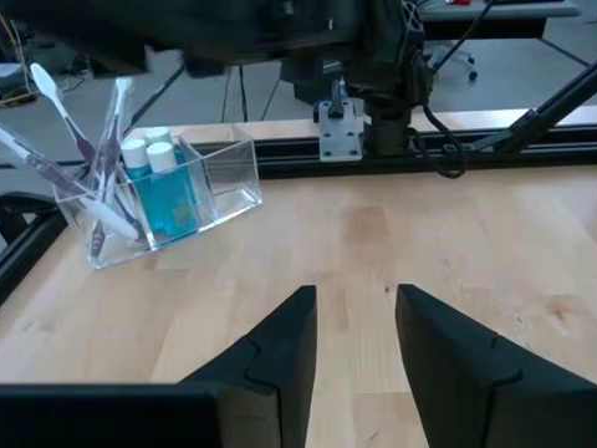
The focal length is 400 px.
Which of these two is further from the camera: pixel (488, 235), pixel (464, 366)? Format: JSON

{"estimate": "pixel (488, 235)"}

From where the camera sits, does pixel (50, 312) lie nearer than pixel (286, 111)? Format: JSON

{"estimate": true}

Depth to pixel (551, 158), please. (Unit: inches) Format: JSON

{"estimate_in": 17.9}

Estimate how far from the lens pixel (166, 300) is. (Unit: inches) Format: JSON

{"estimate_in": 13.5}

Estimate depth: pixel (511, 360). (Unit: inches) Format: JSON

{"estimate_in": 2.5}

